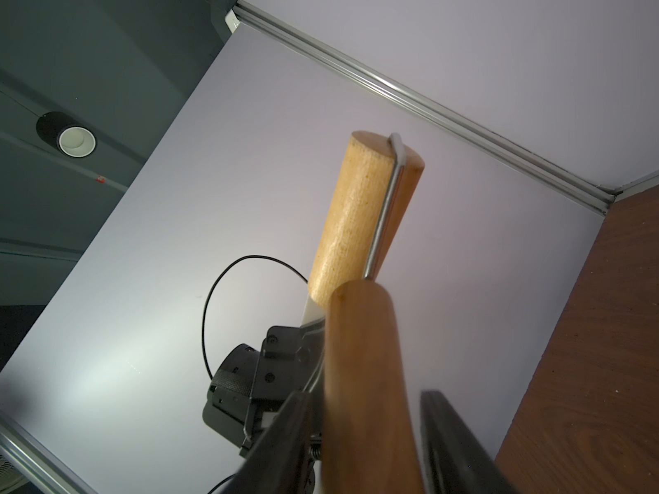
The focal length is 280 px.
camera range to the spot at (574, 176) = 22.6 in.
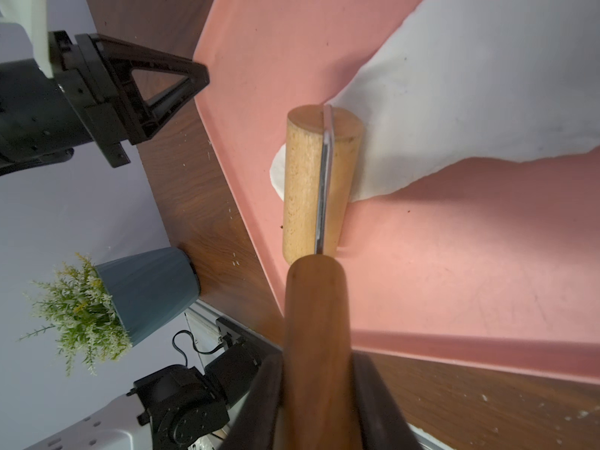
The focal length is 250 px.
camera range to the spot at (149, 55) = 8.2 in.
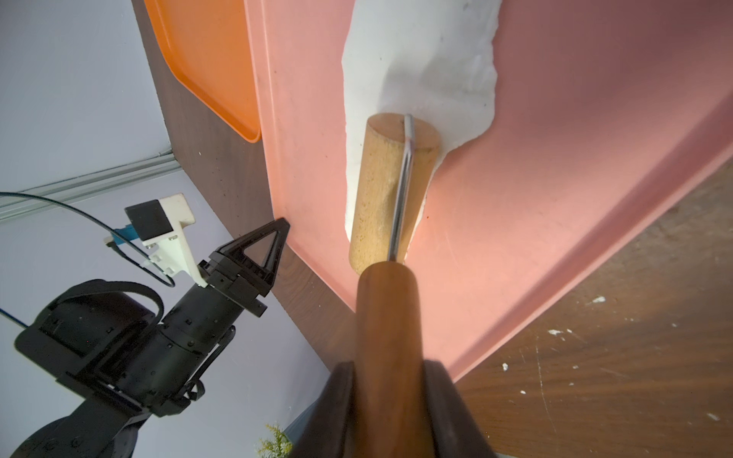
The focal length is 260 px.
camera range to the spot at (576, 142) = 4.4 in.
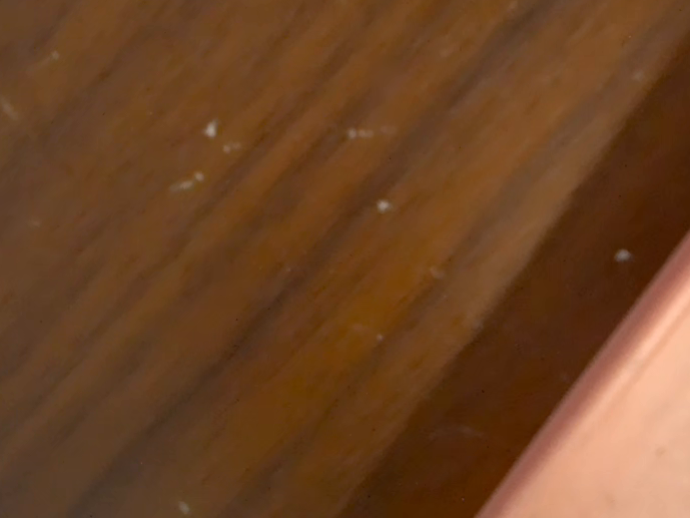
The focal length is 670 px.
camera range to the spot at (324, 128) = 3.1 in.
